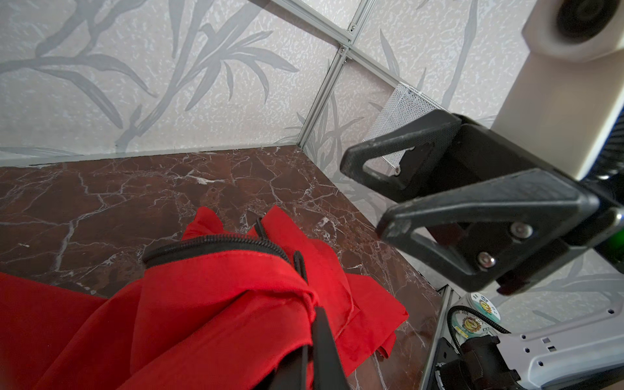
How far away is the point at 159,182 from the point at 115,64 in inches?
8.37

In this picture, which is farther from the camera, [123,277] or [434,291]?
[434,291]

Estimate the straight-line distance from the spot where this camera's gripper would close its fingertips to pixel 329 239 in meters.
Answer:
0.513

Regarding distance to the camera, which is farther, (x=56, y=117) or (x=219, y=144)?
(x=219, y=144)

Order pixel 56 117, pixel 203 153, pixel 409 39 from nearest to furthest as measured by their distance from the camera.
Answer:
1. pixel 56 117
2. pixel 203 153
3. pixel 409 39

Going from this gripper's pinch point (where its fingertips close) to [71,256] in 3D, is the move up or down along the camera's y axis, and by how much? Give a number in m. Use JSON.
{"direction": "down", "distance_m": 0.033}

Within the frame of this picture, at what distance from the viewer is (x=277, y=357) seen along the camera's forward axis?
63mm

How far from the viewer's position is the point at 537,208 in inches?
3.56

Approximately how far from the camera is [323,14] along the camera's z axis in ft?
2.052

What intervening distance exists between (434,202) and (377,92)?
0.736 m

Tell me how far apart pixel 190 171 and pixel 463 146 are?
1.822 ft

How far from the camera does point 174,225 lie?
421 mm

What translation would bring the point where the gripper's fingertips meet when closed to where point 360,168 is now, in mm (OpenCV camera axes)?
(31, -66, 40)

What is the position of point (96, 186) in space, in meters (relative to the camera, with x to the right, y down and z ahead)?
(-0.395, -0.015, 0.402)

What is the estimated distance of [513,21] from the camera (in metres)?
0.515

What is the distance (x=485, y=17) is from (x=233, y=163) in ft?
2.417

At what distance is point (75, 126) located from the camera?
417mm

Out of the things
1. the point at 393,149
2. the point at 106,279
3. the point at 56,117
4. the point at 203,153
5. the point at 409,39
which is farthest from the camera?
the point at 409,39

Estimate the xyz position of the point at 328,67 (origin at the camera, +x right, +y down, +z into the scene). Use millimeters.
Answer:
(61, -425, 785)

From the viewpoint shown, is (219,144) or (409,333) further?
(219,144)

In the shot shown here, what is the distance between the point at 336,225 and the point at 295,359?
59.8 cm

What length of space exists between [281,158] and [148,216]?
442mm

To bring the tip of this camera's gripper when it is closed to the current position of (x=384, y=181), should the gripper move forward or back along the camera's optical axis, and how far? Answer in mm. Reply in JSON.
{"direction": "forward", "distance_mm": 56}

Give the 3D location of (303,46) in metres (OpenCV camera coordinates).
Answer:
(-0.024, -0.414, 0.655)

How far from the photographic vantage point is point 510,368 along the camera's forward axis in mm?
346

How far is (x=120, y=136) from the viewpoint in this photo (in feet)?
1.571

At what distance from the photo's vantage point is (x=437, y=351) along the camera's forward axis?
19.43 inches
